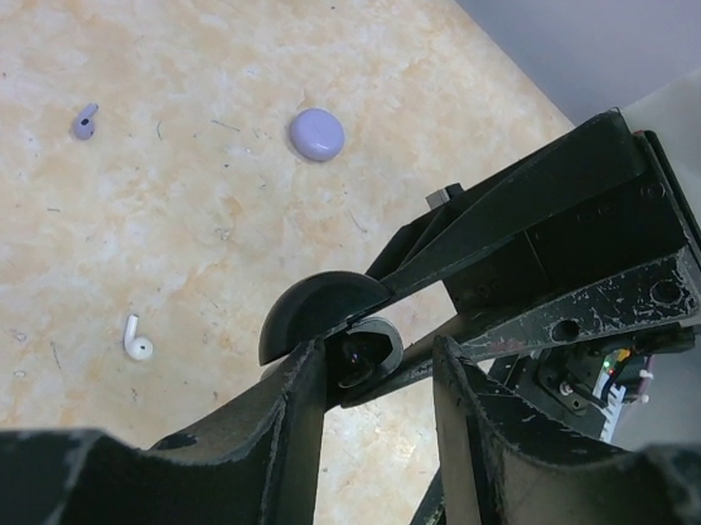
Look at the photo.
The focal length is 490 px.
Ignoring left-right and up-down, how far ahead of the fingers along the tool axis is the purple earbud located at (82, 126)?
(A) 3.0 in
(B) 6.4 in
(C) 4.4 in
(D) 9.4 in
D
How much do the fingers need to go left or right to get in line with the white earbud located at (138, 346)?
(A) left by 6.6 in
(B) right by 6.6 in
A
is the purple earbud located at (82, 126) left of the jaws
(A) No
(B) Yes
B
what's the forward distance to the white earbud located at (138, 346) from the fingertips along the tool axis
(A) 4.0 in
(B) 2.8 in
A
